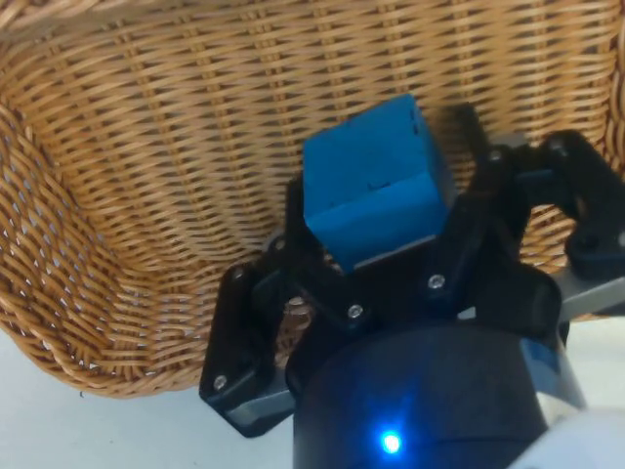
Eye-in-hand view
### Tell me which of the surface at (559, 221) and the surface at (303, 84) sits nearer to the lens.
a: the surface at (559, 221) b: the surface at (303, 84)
b: the surface at (303, 84)

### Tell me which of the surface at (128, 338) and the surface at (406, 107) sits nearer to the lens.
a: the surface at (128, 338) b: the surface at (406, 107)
b: the surface at (406, 107)

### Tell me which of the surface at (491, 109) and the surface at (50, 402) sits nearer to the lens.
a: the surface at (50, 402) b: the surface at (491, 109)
b: the surface at (491, 109)

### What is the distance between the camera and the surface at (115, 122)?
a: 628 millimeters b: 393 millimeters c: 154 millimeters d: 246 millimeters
d: 246 millimeters

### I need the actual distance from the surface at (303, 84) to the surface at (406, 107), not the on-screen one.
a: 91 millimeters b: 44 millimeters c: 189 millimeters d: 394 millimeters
b: 44 millimeters

